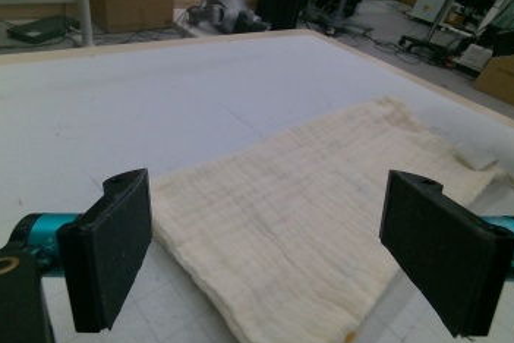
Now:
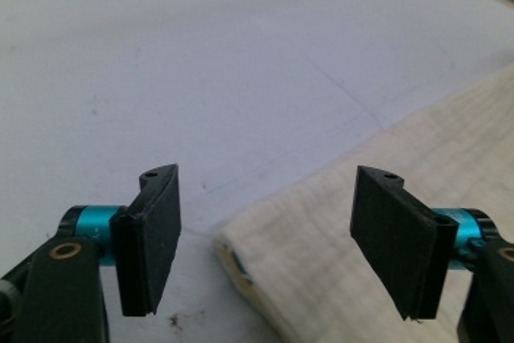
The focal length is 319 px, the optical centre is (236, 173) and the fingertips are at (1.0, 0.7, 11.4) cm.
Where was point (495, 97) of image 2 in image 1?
[344, 120]
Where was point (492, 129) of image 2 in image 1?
[339, 139]
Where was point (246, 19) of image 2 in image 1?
[174, 77]
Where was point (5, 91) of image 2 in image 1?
out of view
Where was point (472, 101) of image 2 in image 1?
[325, 123]
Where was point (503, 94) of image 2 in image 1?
[351, 119]
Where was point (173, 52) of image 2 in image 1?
[119, 98]
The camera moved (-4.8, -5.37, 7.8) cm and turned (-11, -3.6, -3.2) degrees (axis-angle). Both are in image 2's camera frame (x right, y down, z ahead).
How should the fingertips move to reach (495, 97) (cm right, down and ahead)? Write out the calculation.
Same point in image 1: (344, 120)
Lens distortion: small
Without the rotation = (344, 120) rotated by (11, 3.6, 3.2) degrees = (378, 59)
Shift in x = 378 - 495 = -117 px
Pixels from centre = 378 - 236 = 142 px
Depth = (focal length * move right - pixels from centre * move ahead) / shift = (319 * (-4.8) - 142 * 7.8) / (-117) = (-1531.2 - 1107.6) / (-117) = -2638.8 / (-117) = 22.6 cm
Right of the camera: about 18.6 cm
Down from the camera: about -5.4 cm
From the fingertips = (right, down, depth) - fingertips = (18.6, -5.4, 22.6) - (1.0, 0.7, 11.4) = (17.6, -6.1, 11.2) cm
Between the fingers? no
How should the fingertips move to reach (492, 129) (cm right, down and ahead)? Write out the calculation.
Same point in image 1: (339, 139)
Lens distortion: small
Without the rotation = (339, 139) rotated by (11, 3.6, 3.2) degrees = (370, 80)
Shift in x = 370 - 492 = -122 px
Pixels from centre = 370 - 236 = 134 px
Depth = (focal length * move right - pixels from centre * move ahead) / shift = (319 * (-4.8) - 134 * 7.8) / (-122) = (-1531.2 - 1045.2) / (-122) = -2576.4 / (-122) = 21.1 cm
Right of the camera: about 17.2 cm
Down from the camera: about -2.9 cm
From the fingertips = (right, down, depth) - fingertips = (17.2, -2.9, 21.1) - (1.0, 0.7, 11.4) = (16.2, -3.6, 9.7) cm
Between the fingers? no
